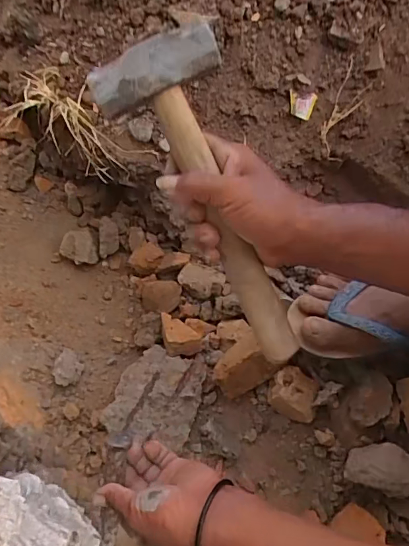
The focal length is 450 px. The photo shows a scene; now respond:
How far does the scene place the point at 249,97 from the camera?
579 mm

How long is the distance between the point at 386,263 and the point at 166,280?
393 mm

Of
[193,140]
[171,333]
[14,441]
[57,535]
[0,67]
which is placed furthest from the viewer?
[0,67]

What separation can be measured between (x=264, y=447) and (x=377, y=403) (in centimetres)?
16.6

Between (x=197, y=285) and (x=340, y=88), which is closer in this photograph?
(x=340, y=88)

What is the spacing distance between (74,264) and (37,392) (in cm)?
21.2

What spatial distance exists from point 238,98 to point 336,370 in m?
0.39

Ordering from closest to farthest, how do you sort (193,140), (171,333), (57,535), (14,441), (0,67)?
(57,535)
(193,140)
(14,441)
(171,333)
(0,67)

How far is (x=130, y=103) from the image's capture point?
1.115 ft

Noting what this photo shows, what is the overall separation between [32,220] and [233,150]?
1.790ft

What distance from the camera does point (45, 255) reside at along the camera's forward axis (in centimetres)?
76.4

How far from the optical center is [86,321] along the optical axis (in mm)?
709

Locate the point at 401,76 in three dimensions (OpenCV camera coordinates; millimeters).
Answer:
(242, -241, 548)

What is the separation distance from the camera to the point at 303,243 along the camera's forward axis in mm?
349

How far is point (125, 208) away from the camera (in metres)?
0.74

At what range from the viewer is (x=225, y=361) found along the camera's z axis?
2.061 ft

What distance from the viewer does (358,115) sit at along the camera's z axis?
56.7 cm

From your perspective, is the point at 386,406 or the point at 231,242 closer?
the point at 231,242

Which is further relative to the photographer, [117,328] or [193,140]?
[117,328]

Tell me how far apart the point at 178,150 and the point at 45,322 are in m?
0.46

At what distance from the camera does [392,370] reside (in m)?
0.61

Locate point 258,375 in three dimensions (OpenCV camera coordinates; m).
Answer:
(0.073, 0.139, 0.610)

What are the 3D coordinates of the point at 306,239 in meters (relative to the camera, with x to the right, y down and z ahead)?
(0.079, -0.026, 0.347)
